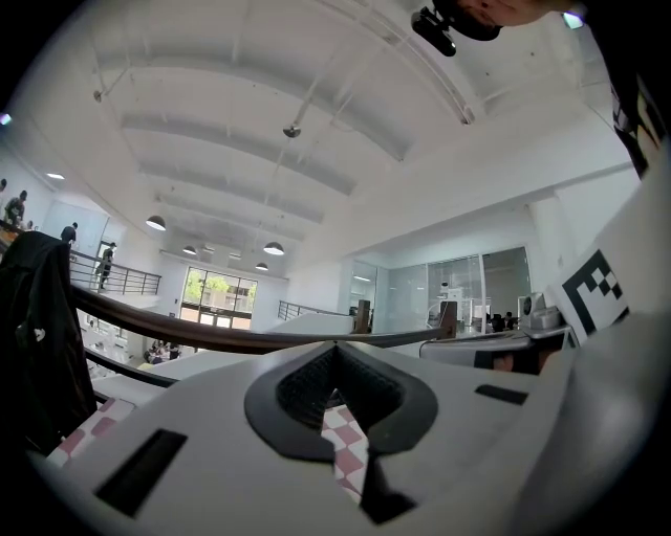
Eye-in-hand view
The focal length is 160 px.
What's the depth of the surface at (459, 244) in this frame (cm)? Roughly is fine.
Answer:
Roughly 255 cm from the viewpoint.
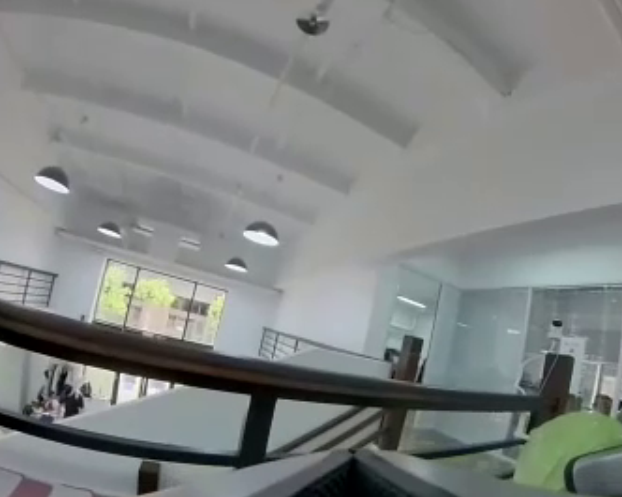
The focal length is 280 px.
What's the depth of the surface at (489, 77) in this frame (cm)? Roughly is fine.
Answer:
Roughly 213 cm from the viewpoint.
